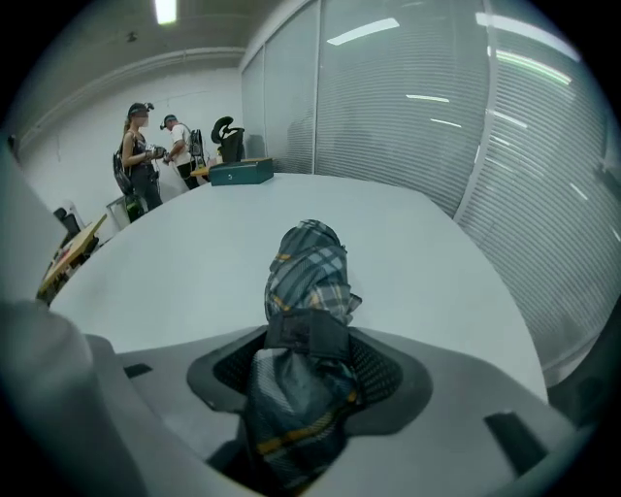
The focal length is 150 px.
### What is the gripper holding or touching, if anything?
A folded plaid fabric item, likely an umbrella

### The umbrella seen at x=309, y=261 nearer to the lens than the surface at x=218, y=231? Return a boolean.
true

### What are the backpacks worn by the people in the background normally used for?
Carrying things on your back

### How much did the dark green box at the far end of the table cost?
Can't tell from the photo

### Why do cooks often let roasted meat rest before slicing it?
Resting helps the meat hold on to its juices when it is cut.

